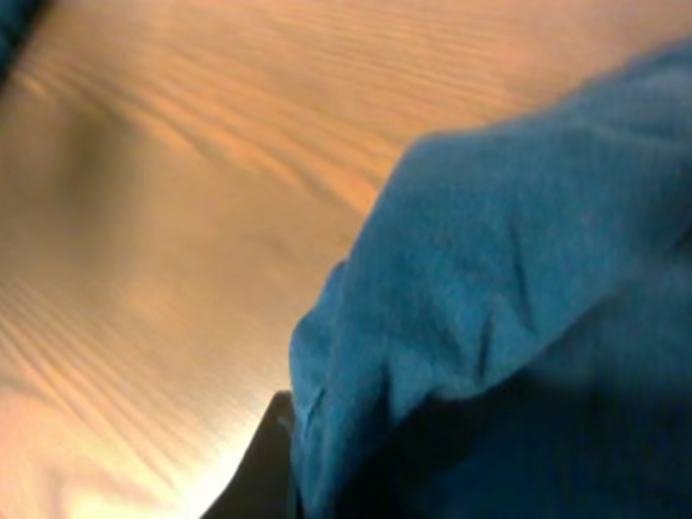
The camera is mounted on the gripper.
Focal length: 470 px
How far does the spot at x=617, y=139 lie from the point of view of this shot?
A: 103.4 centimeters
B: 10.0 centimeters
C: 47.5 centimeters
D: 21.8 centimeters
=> D
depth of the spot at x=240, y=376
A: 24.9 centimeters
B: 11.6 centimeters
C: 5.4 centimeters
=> A
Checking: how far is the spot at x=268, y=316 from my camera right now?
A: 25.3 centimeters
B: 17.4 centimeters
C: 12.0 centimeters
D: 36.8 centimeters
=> A
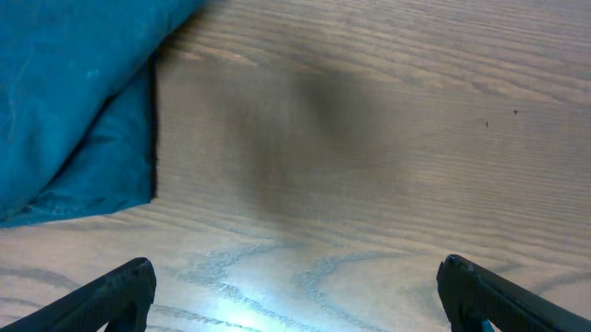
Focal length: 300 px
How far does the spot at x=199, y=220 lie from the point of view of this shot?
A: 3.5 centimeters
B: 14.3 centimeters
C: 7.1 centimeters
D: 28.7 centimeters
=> D
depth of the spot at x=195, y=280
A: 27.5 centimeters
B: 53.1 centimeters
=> A
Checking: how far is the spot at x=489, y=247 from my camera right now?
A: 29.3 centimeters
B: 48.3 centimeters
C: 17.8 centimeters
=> A
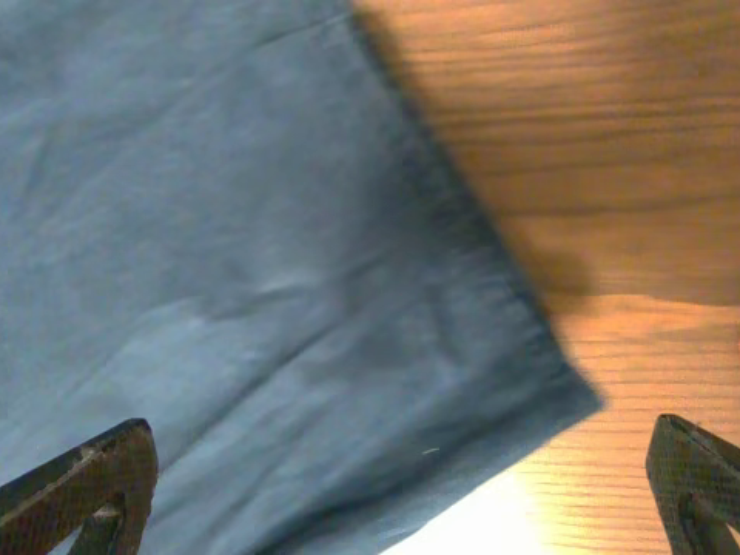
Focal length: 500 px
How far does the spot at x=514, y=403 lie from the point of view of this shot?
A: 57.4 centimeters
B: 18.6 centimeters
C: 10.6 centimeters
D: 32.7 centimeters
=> B
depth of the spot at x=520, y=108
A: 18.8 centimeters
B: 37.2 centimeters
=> A
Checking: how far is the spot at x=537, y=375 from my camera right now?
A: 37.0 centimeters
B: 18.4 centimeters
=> B
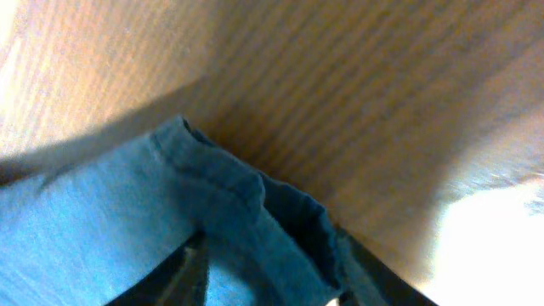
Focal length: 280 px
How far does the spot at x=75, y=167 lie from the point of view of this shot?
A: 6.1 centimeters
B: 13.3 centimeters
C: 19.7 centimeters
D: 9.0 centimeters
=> B
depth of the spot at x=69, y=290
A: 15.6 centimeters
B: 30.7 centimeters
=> A
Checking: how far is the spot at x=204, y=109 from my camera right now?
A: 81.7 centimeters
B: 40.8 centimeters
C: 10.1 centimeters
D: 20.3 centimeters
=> C
